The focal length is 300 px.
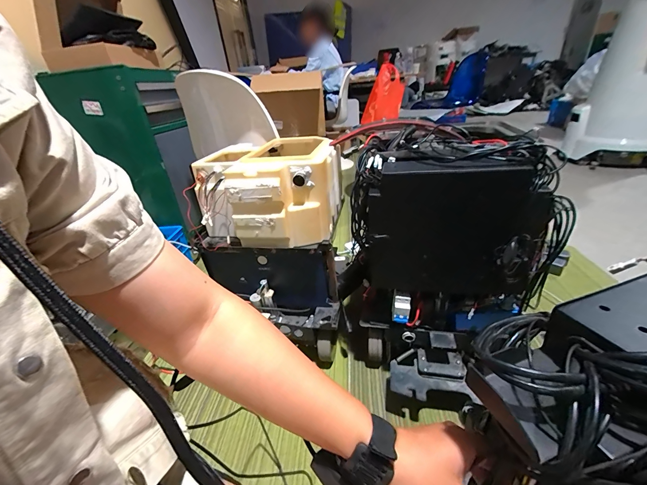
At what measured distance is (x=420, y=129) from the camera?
2.547ft

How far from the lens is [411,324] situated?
74.2 cm

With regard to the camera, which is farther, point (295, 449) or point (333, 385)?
point (295, 449)

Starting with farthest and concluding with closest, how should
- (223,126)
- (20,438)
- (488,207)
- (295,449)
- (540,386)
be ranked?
(223,126), (295,449), (488,207), (540,386), (20,438)

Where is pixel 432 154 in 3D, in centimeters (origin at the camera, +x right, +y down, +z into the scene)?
(21.5, -17.3, 58.2)

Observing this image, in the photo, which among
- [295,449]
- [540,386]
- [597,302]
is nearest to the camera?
[540,386]

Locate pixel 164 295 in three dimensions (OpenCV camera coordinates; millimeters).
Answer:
(-125, 42, 232)

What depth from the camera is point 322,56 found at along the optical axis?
2.150 m

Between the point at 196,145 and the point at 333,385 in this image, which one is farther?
the point at 196,145

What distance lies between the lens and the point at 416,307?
73.3cm

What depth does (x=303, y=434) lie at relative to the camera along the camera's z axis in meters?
0.262

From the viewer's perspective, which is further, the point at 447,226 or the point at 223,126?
the point at 223,126

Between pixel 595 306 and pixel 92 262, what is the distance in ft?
1.201

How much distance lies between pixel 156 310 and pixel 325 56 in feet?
7.763

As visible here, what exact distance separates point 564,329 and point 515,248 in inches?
15.53

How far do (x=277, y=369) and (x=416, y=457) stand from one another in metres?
0.135

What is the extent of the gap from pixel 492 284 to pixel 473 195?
8.45 inches

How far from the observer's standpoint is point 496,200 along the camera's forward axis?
54.7 centimetres

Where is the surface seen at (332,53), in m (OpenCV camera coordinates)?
(0.067, -1.384, 2.163)

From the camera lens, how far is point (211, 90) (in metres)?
1.105

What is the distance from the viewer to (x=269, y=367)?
0.256m

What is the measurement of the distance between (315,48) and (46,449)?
2.580 m

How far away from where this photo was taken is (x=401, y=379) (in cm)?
72.1
